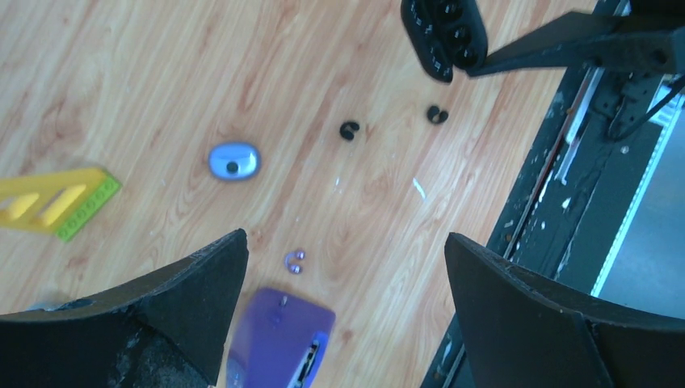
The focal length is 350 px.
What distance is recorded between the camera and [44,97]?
0.430 metres

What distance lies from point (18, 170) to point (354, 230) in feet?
1.389

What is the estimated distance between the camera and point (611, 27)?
0.181 m

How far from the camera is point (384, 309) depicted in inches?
17.71

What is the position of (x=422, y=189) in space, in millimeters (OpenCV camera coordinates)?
(95, -10, 453)

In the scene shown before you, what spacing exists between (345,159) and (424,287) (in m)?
0.194

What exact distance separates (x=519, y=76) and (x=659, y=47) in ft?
1.081

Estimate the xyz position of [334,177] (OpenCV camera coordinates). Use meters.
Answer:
(-0.018, -0.025, 0.448)

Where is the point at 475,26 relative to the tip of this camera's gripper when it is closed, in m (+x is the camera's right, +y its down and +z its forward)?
(0.074, -0.116, 0.050)

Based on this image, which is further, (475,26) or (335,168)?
(335,168)

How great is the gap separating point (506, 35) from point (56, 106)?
58.3 cm

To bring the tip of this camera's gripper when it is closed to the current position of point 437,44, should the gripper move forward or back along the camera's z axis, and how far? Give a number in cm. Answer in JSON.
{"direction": "forward", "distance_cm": 6.4}

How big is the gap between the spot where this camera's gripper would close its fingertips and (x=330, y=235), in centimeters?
30.0

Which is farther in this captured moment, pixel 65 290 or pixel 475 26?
pixel 65 290

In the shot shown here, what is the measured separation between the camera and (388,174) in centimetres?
45.1

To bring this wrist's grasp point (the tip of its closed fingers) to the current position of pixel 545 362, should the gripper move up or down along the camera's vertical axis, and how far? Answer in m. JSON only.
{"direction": "down", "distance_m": 0.018}

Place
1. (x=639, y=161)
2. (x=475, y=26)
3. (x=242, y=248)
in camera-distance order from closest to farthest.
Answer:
(x=242, y=248), (x=475, y=26), (x=639, y=161)

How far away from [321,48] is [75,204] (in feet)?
1.160

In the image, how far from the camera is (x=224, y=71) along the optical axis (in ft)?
1.449

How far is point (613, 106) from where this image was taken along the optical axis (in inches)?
18.15

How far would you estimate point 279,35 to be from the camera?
0.445 metres

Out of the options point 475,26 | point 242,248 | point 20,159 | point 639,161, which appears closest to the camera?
point 242,248

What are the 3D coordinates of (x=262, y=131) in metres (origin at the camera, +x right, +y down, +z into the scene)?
(-0.109, -0.084, 0.444)

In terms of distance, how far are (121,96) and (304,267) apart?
0.315m

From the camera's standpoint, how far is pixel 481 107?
1.499 ft

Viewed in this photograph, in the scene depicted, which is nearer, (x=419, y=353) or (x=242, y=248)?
(x=242, y=248)

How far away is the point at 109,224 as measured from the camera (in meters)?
0.434
